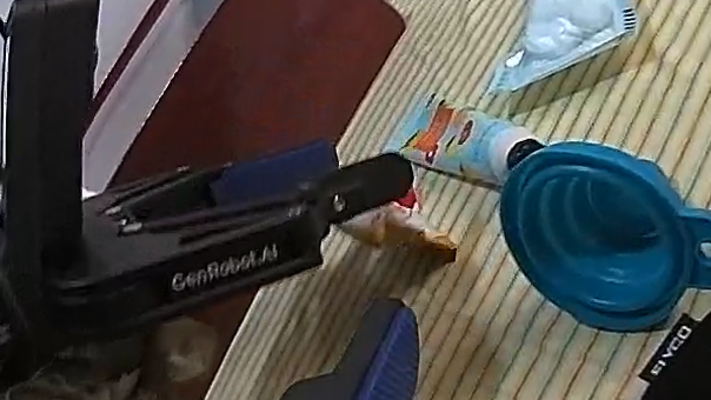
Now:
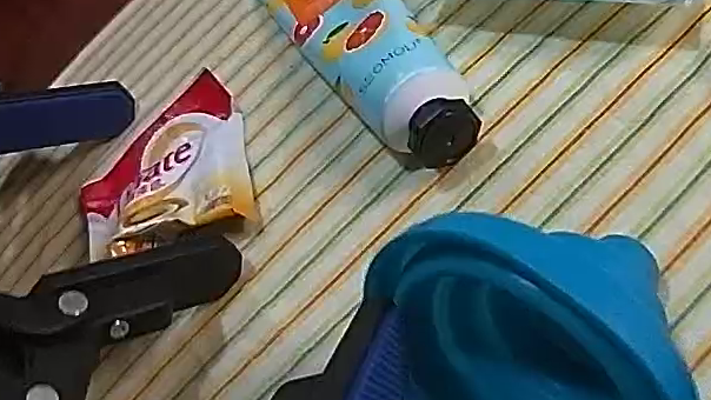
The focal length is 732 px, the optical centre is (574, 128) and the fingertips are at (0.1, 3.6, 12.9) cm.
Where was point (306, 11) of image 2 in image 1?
[428, 144]
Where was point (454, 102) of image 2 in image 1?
[528, 141]
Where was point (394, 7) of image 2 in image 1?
[479, 115]
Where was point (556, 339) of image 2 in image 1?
[613, 217]
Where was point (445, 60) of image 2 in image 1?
[517, 125]
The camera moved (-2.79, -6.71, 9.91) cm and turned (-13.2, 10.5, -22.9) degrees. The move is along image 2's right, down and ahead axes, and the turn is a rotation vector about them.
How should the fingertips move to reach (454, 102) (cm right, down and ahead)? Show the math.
In image 1: (528, 141)
Lens distortion: small
Without the rotation = (528, 141) rotated by (13.2, -10.5, 22.9) degrees = (423, -76)
Parallax in y = -76 - 102 = -178 px
Pixels from centre = -76 - 128 = -204 px
Depth = (focal length * move down - pixels from centre * move ahead) / parallax = (732 * (-6.71) - (-204) * 9.91) / (-178) = (-4911.72 - (-2021.64)) / (-178) = -2890.08 / (-178) = 16.2 cm
Right of the camera = (x - centre x) * depth / focal length = (454 - 574) * 16.2 / 732 = -2.7 cm
Down from the camera = (y - centre y) * depth / focal length = (102 - 128) * 16.2 / 732 = -0.6 cm
From the fingertips = (right, down, depth) - fingertips = (-2.7, -0.6, 16.2) - (0.1, 3.6, 12.9) = (-2.8, -4.2, 3.3) cm
Would the fingertips close on that exact spot? no
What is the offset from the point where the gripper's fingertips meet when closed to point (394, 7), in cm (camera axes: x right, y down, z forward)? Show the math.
In image 1: (479, 115)
Lens distortion: small
Without the rotation = (479, 115) rotated by (13.2, -10.5, 22.9) degrees = (383, -125)
Parallax in y = -125 - 7 = -132 px
Pixels from centre = -125 - 128 = -253 px
Depth = (focal length * move down - pixels from centre * move ahead) / parallax = (732 * (-6.71) - (-253) * 9.91) / (-132) = (-4911.72 - (-2507.23)) / (-132) = -2404.49 / (-132) = 18.2 cm
Right of the camera ~ -4.6 cm
Down from the camera ~ -3.1 cm
From the fingertips = (right, down, depth) - fingertips = (-4.6, -3.1, 18.2) - (0.1, 3.6, 12.9) = (-4.7, -6.7, 5.3) cm
Would the fingertips close on that exact spot? no
